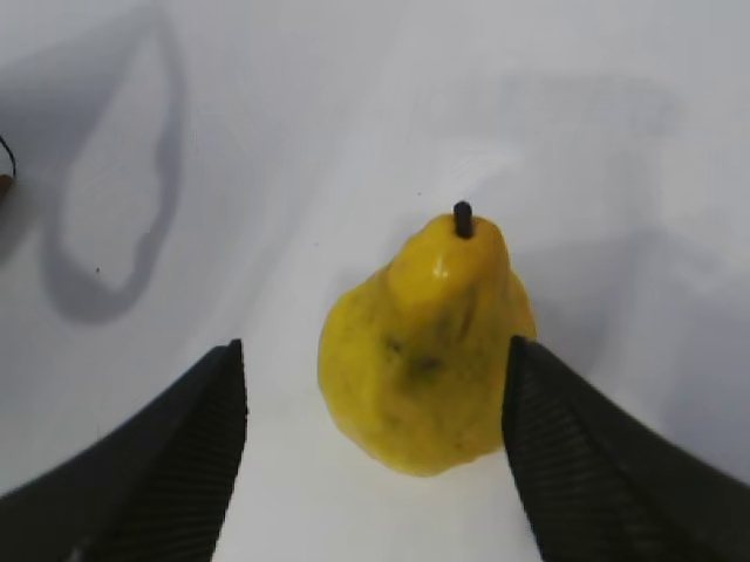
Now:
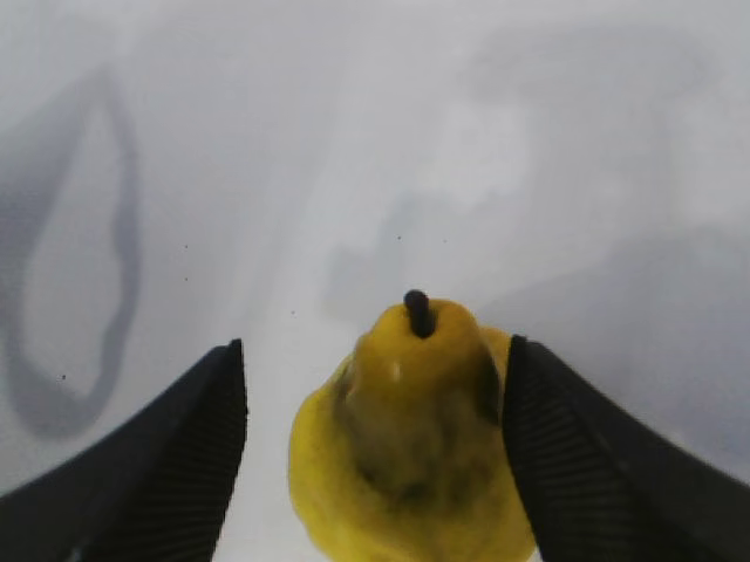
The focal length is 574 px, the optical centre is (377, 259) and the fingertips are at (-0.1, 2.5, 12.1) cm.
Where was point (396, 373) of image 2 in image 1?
[439, 262]
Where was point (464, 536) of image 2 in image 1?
[464, 409]
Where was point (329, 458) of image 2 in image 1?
[363, 335]
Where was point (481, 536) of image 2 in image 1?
[476, 412]
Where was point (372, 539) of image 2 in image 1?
[390, 399]
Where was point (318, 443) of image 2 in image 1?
[352, 325]
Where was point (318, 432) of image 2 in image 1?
[353, 317]
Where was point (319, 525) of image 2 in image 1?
[343, 393]
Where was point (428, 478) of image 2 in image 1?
[443, 355]
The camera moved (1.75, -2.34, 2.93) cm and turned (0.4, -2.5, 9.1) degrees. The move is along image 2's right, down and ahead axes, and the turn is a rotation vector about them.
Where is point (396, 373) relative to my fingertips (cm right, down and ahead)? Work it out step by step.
In image 1: (439, 262)
Lens distortion: small
Corrected for the turn = (439, 262) rotated by (-0.4, 2.5, -9.1) degrees = (464, 254)
Disparity in y = 254 - 373 = -119 px
Pixels from centre = 254 - 259 = -5 px
Depth = (focal length × move down - pixels from centre × move ahead) / disparity = (574 × (-2.34) - (-5) × 2.93) / (-119) = (-1343.16 - (-14.65)) / (-119) = -1328.51 / (-119) = 11.2 cm
Right of the camera = (x - centre x) × depth / focal length = (396 - 377) × 11.2 / 574 = 0.4 cm
Down from the camera = (y - centre y) × depth / focal length = (373 - 259) × 11.2 / 574 = 2.2 cm
From the fingertips = (right, down, depth) - fingertips = (0.4, 2.2, 11.2) - (-0.1, 2.5, 12.1) = (0.5, -0.3, -0.9) cm
Between the fingers? yes
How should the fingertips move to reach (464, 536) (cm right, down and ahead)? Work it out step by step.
In image 1: (464, 409)
Lens distortion: small
Corrected for the turn = (464, 409) rotated by (-0.4, 2.5, -9.1) degrees = (513, 397)
Disparity in y = 397 - 536 = -139 px
Pixels from centre = 397 - 259 = 138 px
Depth = (focal length × move down - pixels from centre × move ahead) / disparity = (574 × (-2.34) - 138 × 2.93) / (-139) = (-1343.16 - 404.34) / (-139) = -1747.5 / (-139) = 12.6 cm
Right of the camera = (x - centre x) × depth / focal length = (464 - 377) × 12.6 / 574 = 1.9 cm
Down from the camera = (y - centre y) × depth / focal length = (536 - 259) × 12.6 / 574 = 6.1 cm
From the fingertips = (right, down, depth) - fingertips = (1.9, 6.1, 12.6) - (-0.1, 2.5, 12.1) = (2.0, 3.6, 0.5) cm
Between the fingers? no
